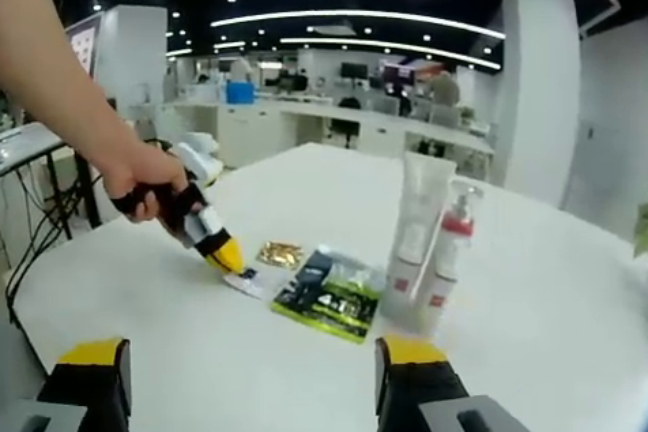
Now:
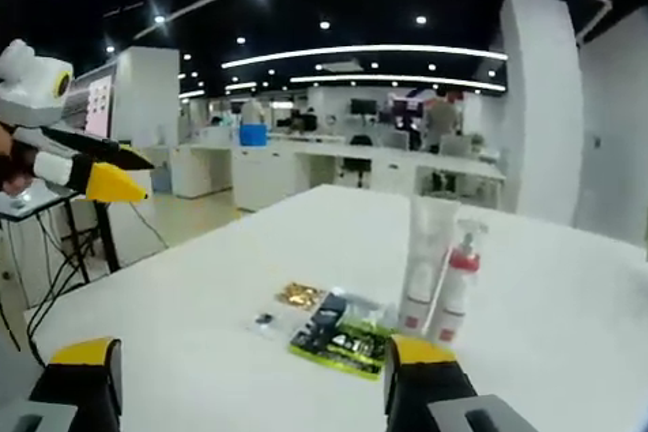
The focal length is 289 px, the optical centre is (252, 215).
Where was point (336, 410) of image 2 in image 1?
[323, 374]
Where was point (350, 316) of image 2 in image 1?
[336, 276]
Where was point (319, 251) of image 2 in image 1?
[305, 208]
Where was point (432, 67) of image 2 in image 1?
[427, 38]
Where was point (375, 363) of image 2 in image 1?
[361, 325]
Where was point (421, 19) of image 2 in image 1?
out of view
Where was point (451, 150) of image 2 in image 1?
[441, 120]
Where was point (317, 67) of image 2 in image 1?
[309, 29]
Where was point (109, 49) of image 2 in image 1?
[96, 7]
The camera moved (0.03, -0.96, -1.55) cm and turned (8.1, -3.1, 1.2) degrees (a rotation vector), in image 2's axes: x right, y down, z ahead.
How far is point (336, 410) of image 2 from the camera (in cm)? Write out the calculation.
In image 1: (323, 374)
Lens distortion: too large to triangulate
Estimated depth ~ 23.5 cm
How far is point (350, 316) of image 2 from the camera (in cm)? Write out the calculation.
In image 1: (336, 276)
Lens distortion: too large to triangulate
Estimated depth ~ 37.9 cm
